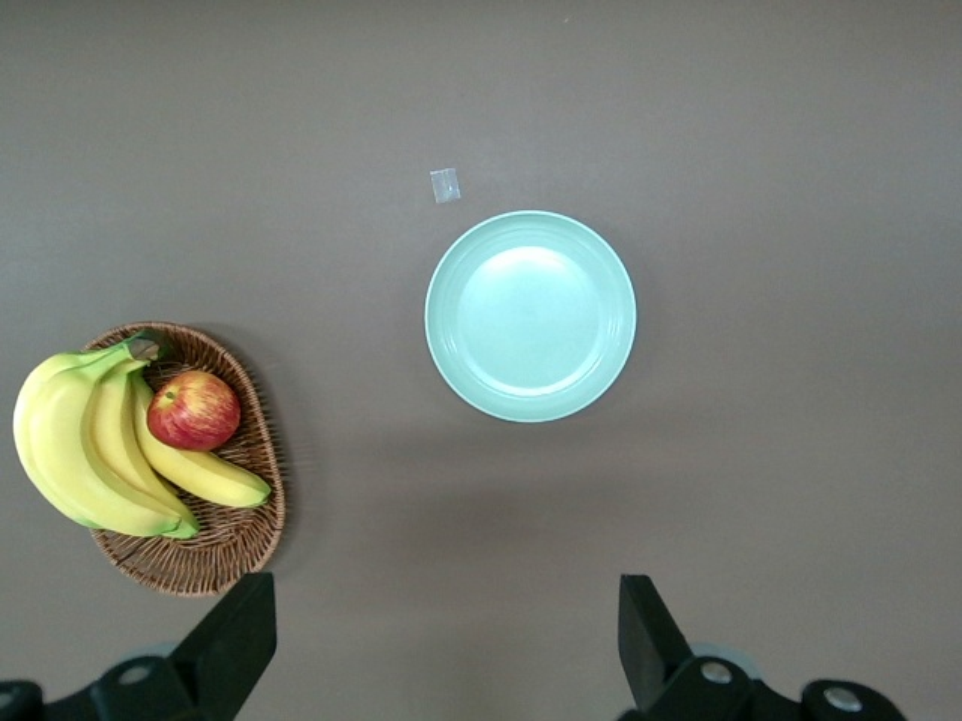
If the robot turned its wrist camera as little as possible so that the red-yellow apple located at x=196, y=412 just slipped out of view, would it turn left or right?
=> Right.
Would a sideways shift to the camera's left take the gripper toward or away from the red-yellow apple located at x=196, y=412?
=> Toward.
